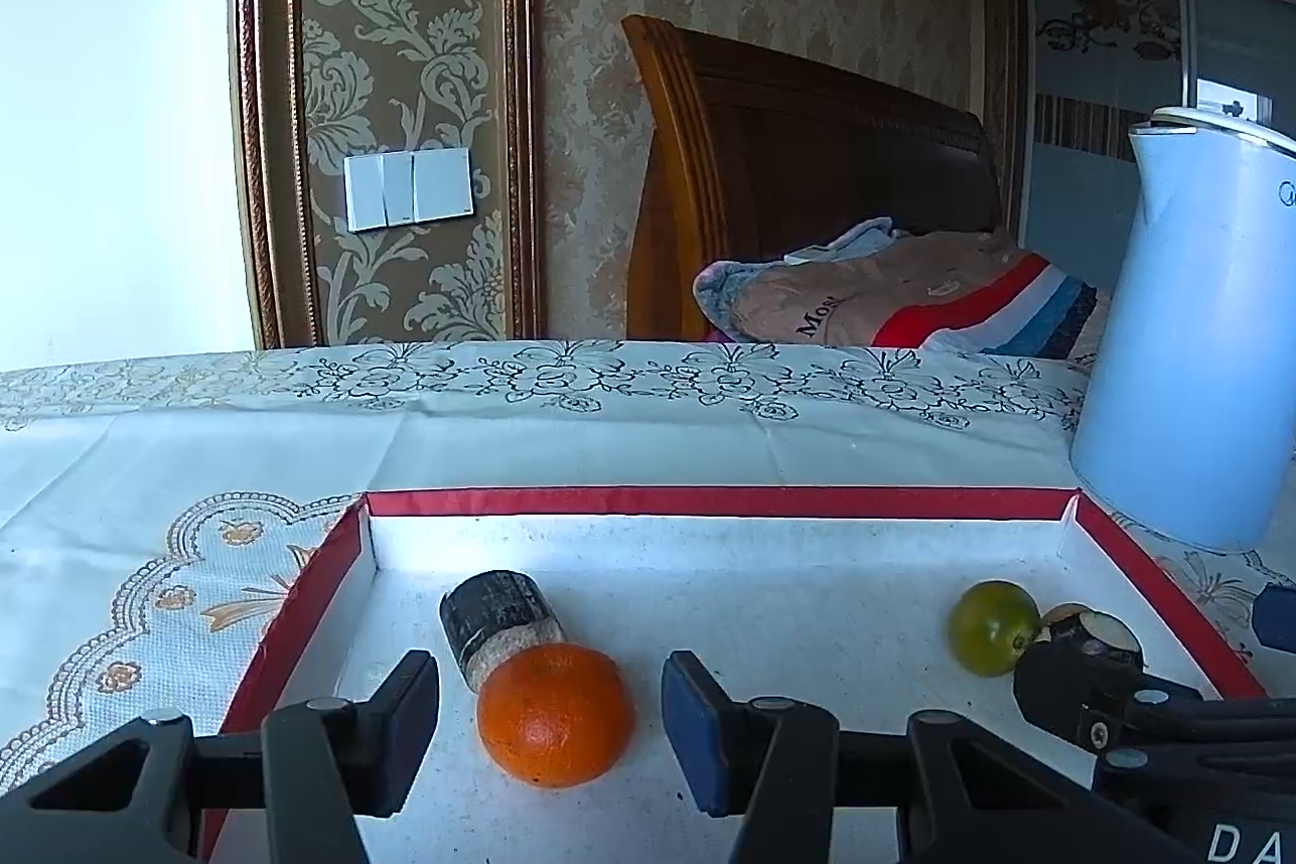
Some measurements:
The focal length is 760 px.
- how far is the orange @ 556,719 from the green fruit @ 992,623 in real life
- roughly 150 mm
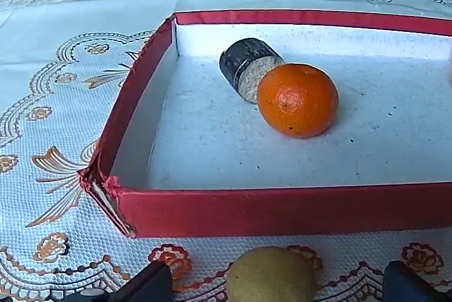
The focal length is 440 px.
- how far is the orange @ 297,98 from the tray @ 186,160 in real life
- roughly 65 mm
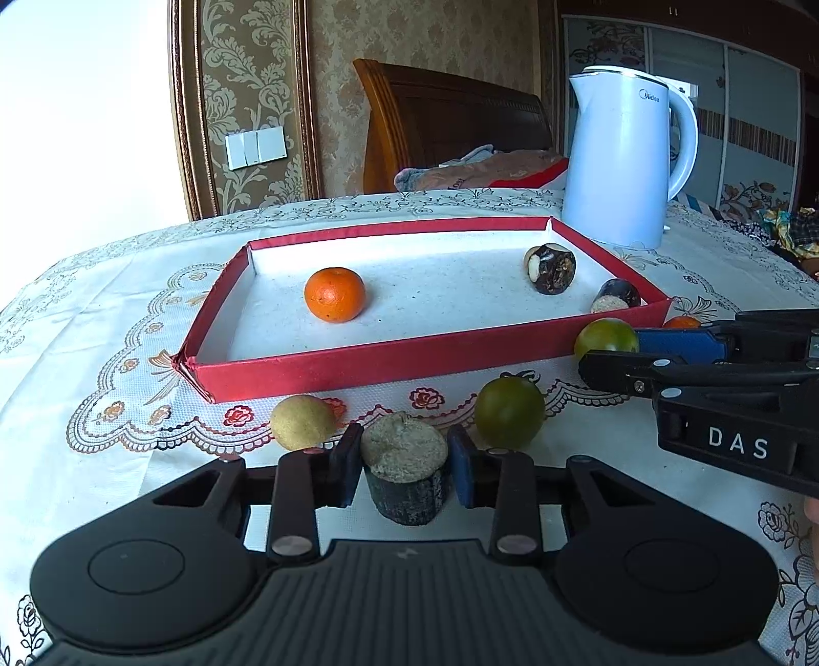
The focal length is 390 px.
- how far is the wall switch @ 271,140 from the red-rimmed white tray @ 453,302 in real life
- roughly 852 mm
